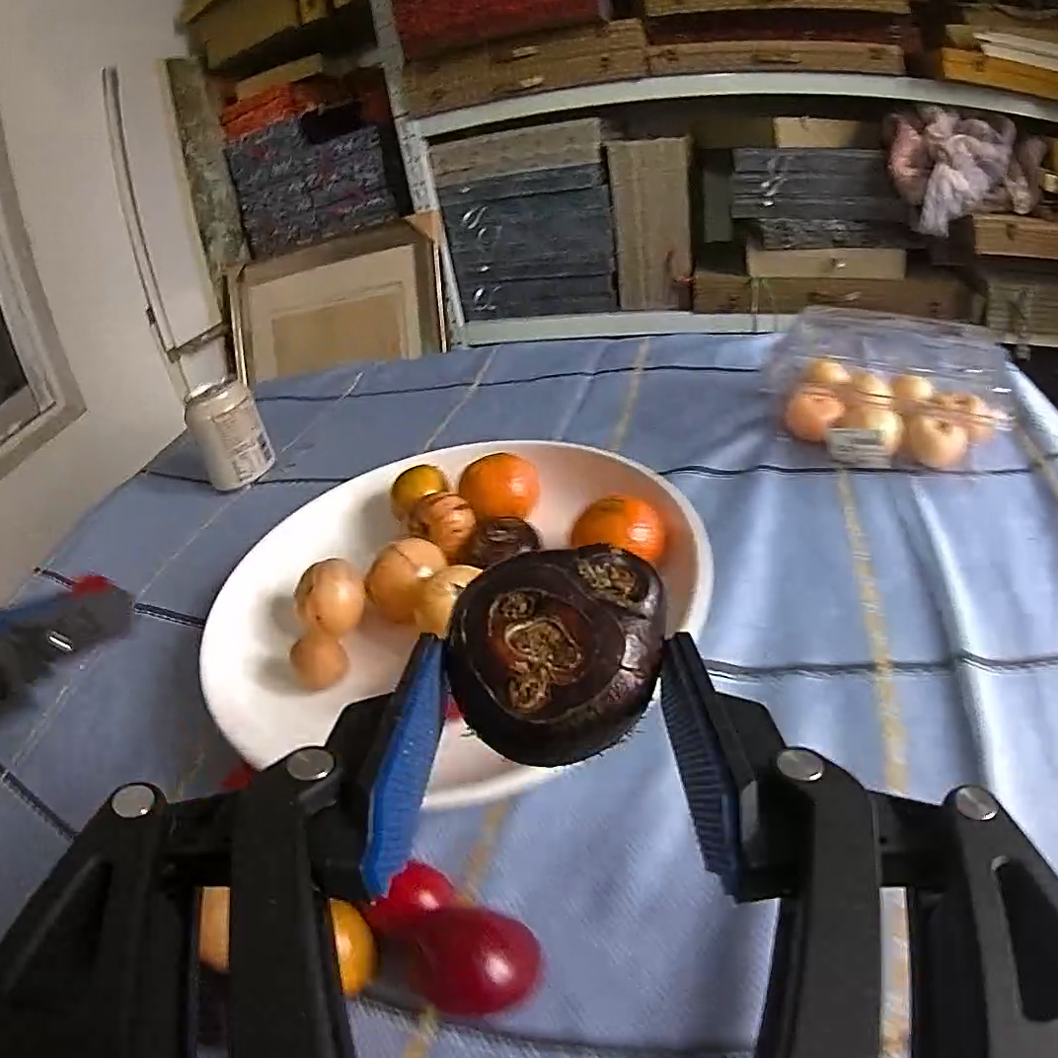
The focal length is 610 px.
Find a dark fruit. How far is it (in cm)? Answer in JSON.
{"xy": [553, 641], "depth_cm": 11.3}
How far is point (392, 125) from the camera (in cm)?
122.9
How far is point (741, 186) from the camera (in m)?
1.085
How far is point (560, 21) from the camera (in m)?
0.902
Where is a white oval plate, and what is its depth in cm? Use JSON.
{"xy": [263, 712], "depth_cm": 24.6}
